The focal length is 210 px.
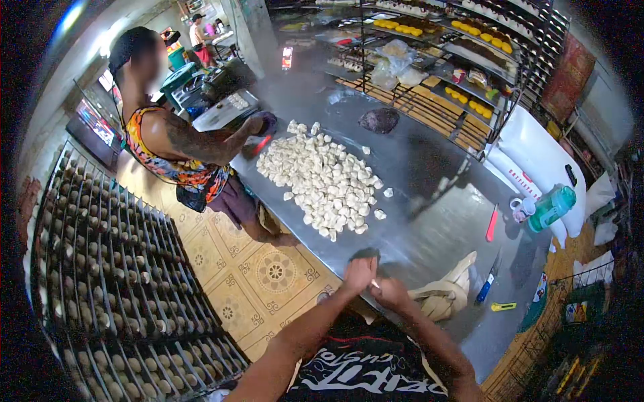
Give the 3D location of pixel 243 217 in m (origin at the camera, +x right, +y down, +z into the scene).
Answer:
(-0.438, 0.078, 0.980)

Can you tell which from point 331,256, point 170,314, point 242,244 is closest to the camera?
point 331,256

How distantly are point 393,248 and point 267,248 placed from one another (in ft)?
3.76

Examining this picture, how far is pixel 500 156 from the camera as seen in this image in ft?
2.23

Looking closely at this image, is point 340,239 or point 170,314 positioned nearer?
point 340,239

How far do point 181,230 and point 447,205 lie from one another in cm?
217.2

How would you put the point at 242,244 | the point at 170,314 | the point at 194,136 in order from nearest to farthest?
the point at 194,136, the point at 170,314, the point at 242,244

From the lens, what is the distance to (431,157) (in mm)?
807

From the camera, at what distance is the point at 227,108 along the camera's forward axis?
41.26 inches

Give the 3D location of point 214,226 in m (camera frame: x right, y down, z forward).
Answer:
(-1.062, 0.227, 1.663)

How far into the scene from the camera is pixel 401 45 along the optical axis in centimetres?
66.5

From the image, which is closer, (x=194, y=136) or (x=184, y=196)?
(x=194, y=136)

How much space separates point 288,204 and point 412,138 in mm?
616

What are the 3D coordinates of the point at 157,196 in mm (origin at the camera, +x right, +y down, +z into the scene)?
(-2112, -69, 1853)

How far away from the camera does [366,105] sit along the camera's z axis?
3.285ft

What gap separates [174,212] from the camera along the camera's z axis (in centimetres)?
176.7

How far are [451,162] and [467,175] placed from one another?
96 millimetres

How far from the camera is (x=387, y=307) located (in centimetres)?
47.0

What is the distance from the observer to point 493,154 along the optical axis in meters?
0.70

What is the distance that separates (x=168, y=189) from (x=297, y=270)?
6.106 ft

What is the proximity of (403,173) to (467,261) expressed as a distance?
16.95 inches

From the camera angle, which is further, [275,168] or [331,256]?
[275,168]

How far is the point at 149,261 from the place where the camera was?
962 millimetres
